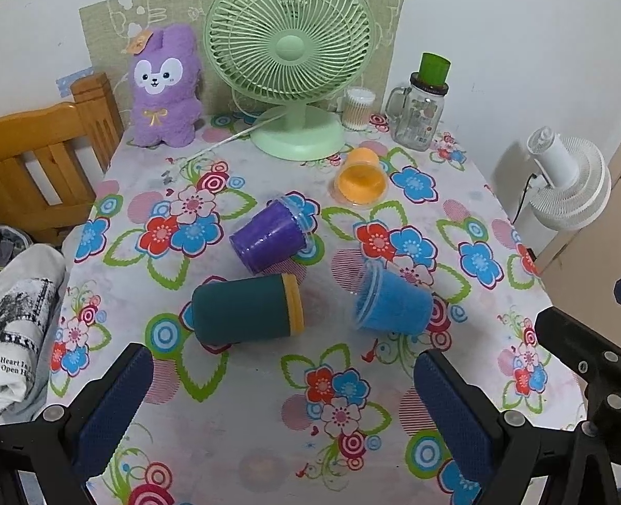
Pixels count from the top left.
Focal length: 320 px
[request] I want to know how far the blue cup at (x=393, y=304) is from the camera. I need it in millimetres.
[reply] about 311mm
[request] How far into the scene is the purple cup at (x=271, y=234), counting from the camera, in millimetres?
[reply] about 351mm
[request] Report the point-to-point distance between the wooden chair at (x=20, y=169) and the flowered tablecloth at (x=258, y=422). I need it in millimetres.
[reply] about 783mm
